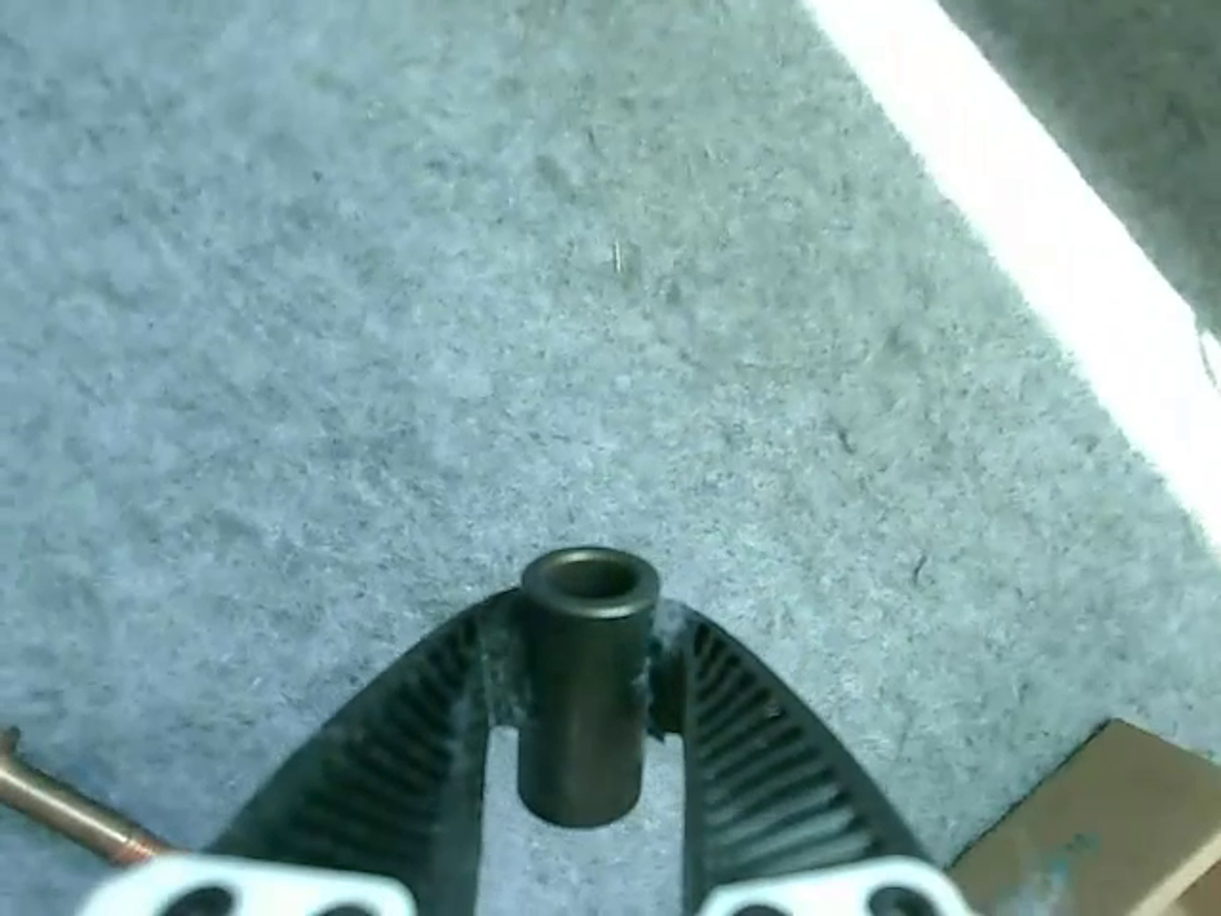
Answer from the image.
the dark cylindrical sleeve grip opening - 18 mm.
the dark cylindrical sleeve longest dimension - 39 mm.
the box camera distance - 212 mm.
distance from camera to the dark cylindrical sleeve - 114 mm.
